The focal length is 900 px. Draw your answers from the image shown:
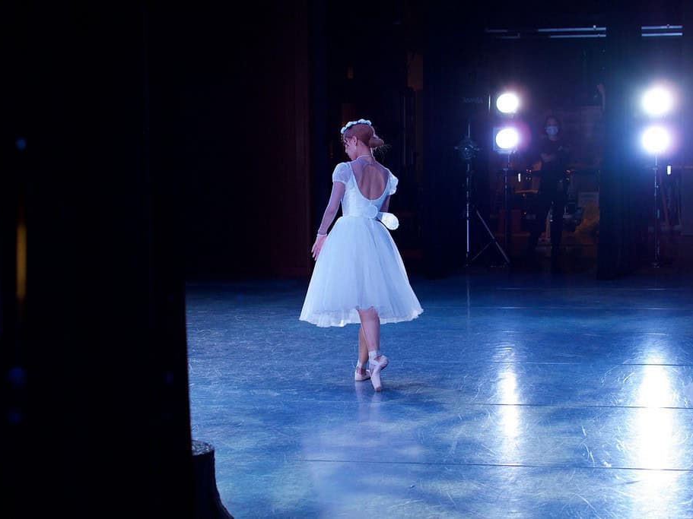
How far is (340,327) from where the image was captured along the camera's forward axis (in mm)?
6758

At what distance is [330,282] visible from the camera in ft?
15.9

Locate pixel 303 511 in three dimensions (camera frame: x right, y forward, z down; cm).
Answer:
(-14, 291, 82)

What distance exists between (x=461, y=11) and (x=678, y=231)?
22.3ft

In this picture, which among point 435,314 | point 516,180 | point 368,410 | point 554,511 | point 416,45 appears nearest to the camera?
point 554,511

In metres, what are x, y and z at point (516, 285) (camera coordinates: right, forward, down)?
(1.77, 9.36, 0.27)

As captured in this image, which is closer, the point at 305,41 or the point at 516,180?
the point at 305,41

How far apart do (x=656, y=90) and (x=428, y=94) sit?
3653 millimetres

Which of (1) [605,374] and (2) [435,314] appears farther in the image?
(2) [435,314]

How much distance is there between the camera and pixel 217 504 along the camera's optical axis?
2.45 metres

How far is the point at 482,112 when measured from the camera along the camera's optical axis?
43.0ft

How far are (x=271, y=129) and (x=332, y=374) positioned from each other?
5.53 metres

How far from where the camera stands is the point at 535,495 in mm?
3033

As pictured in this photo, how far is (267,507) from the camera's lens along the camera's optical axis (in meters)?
2.96

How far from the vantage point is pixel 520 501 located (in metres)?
2.96

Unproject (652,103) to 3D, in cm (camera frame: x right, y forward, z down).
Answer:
(406, 1197, -207)

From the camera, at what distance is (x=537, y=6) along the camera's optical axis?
16.2 metres

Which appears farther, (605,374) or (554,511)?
(605,374)

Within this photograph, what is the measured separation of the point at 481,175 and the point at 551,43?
6478mm

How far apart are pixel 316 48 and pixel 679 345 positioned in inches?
221

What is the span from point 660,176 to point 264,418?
10787 mm

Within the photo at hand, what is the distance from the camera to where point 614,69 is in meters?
9.57

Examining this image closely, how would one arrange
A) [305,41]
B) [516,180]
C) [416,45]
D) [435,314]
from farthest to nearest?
[516,180] > [416,45] > [305,41] > [435,314]
